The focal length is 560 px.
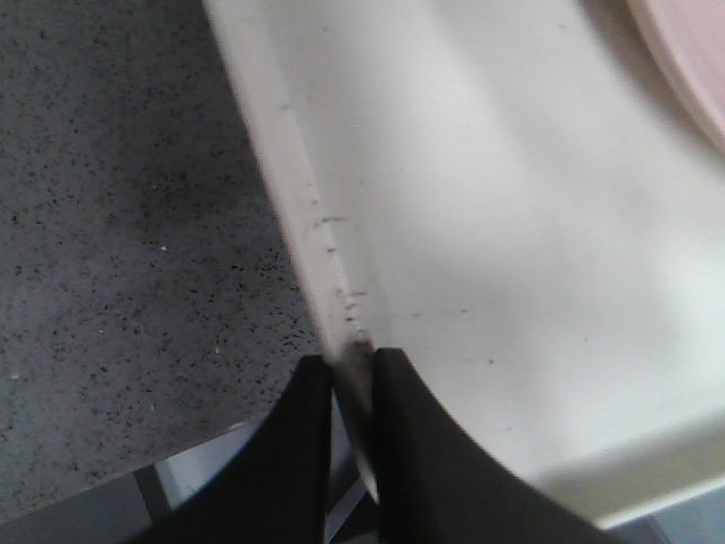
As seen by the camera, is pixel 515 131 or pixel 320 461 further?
pixel 515 131

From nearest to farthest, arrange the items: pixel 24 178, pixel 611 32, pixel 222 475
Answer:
pixel 222 475, pixel 611 32, pixel 24 178

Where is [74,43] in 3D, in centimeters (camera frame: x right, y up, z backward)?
(-13.6, 10.8, -26.0)

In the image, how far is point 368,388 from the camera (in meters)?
0.117

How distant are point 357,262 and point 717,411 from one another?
86 millimetres

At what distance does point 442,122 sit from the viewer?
4.96 inches

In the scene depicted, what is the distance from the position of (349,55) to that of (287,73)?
1.5 centimetres

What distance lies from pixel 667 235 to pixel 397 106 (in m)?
0.066

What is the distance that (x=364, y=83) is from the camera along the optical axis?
125mm

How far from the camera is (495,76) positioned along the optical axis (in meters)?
0.123

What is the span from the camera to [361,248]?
132 mm

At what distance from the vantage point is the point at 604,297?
0.130 m

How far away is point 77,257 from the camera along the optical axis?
0.255 m

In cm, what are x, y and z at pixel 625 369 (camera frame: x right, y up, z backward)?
(5.9, -2.2, -13.0)

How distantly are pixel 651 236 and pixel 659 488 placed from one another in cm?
5.4

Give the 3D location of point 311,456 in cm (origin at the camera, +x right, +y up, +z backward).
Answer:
(-0.7, -2.5, -7.9)

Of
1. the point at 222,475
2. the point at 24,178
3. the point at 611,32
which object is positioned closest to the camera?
the point at 222,475

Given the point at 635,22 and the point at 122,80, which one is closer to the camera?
the point at 635,22

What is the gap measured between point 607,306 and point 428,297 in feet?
0.131

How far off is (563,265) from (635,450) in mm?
43

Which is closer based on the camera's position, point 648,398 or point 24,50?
point 648,398

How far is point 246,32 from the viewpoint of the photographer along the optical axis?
0.125m

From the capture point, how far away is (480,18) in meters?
0.121
